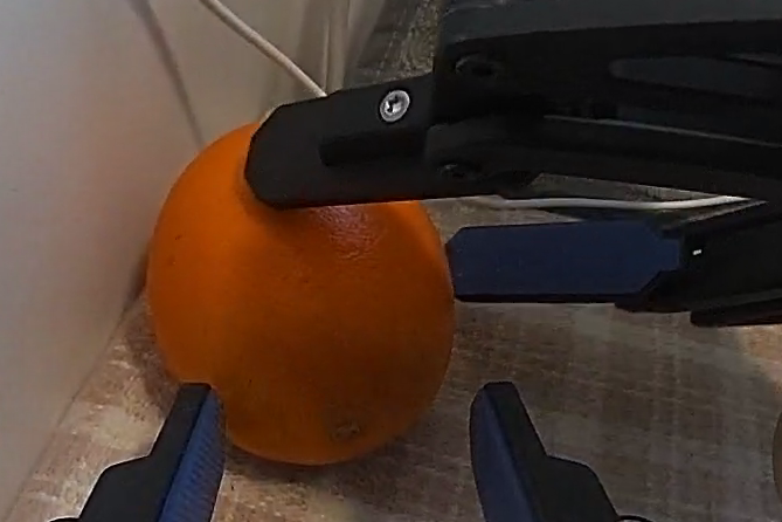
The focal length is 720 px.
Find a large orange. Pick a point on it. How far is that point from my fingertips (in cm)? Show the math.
Where the fingertips would meet: at (347, 404), depth ~ 13.1 cm
Large orange: at (313, 317), depth ~ 12.2 cm
Forward = object depth - fingertip depth = 12.2 - 13.1 = -0.9 cm
Right of the fingertips ~ -0.6 cm
Down from the fingertips ~ -1.7 cm
Distance = sqrt(forward**2 + right**2 + down**2) = sqrt((-0.9)**2 + (-0.6)**2 + (-1.7)**2) = 2.0 cm
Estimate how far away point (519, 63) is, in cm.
7.5
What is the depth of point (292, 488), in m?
0.148
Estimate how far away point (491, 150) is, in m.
0.092
